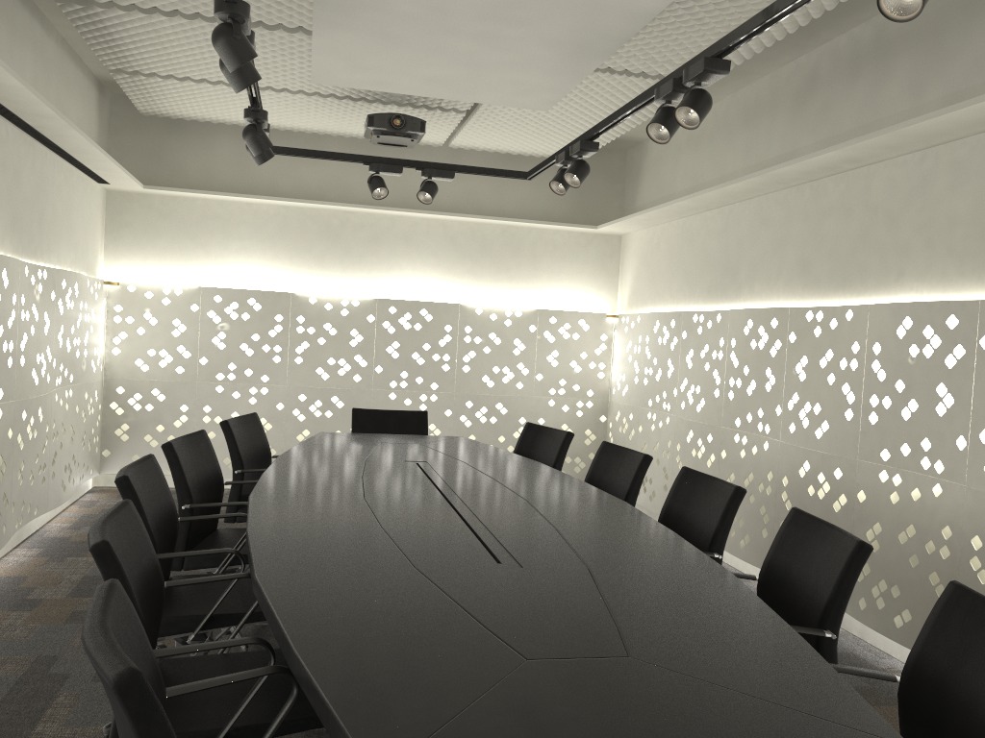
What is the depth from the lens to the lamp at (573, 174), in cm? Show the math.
Opposite edges: (581, 159), (556, 194)
Actual size across the line of sight ≈ 20.5 cm
Apparent size = √((581 - 556)² + (194 - 159)²) = 43 px
Focal length ≈ 850 px
Depth = focal length · actual size / apparent size = 850 · 20.5 / 43 = 405.2 cm
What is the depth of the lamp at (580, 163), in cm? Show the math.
Opposite edges: (591, 140), (571, 187)
Actual size across the line of sight ≈ 22.9 cm
Apparent size = √((591 - 571)² + (187 - 140)²) = 51 px
Depth = focal length · actual size / apparent size = 850 · 22.9 / 51 = 381.7 cm
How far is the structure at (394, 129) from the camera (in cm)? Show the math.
Opposite edges: (365, 126), (425, 132)
Actual size across the line of sight ≈ 34.5 cm
Apparent size = √((425 - 365)² + (132 - 126)²) = 60 px
Depth = focal length · actual size / apparent size = 850 · 34.5 / 60 = 488.8 cm
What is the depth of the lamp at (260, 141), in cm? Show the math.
Opposite edges: (246, 125), (268, 160)
Actual size across the line of sight ≈ 18.5 cm
Apparent size = √((268 - 246)² + (160 - 125)²) = 41 px
Depth = focal length · actual size / apparent size = 850 · 18.5 / 41 = 383.5 cm
